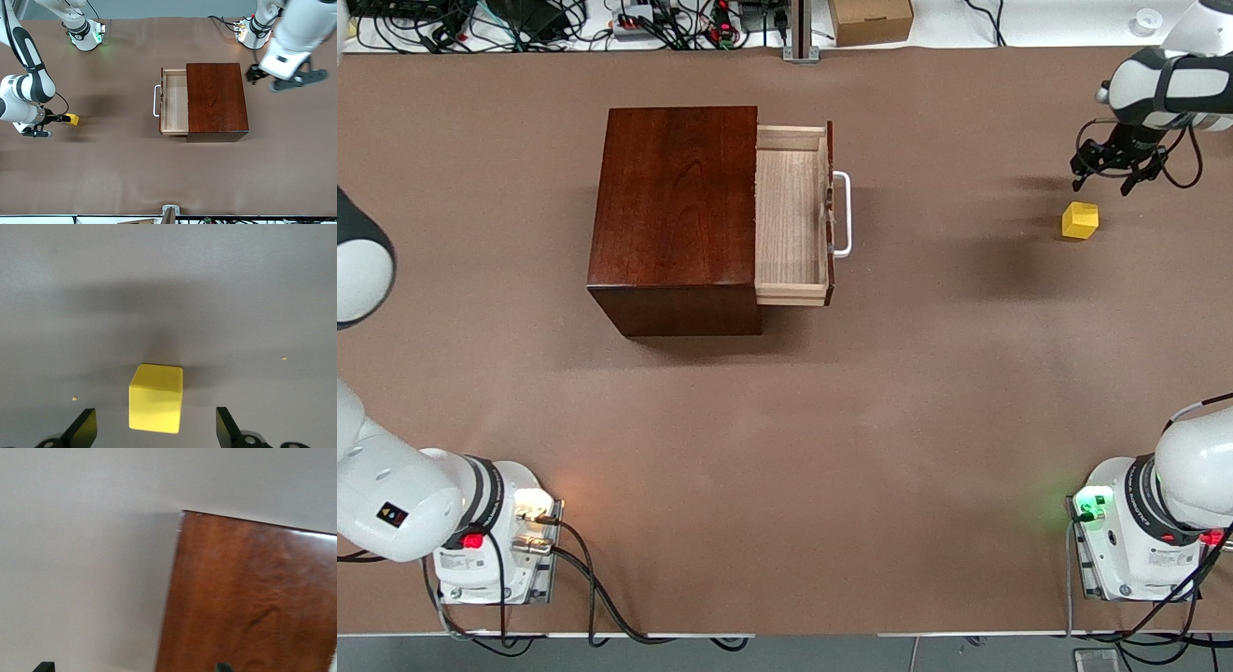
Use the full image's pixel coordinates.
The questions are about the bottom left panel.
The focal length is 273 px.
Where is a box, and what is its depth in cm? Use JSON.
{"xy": [255, 620], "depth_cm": 40.2}
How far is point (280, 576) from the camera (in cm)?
38.4
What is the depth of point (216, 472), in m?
0.569
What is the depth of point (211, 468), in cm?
56.8
